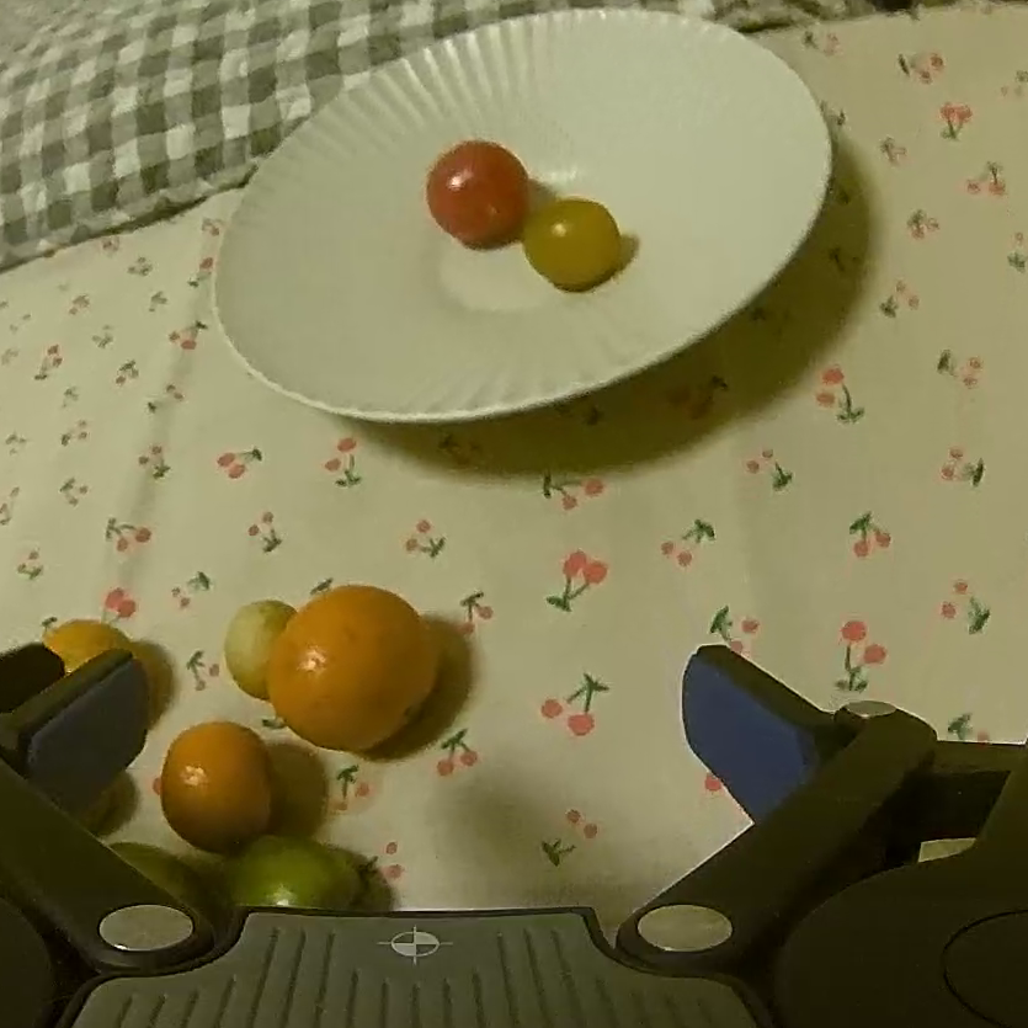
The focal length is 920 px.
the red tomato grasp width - 3.6 centimeters
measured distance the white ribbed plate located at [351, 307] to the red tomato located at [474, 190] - 5.9 centimeters
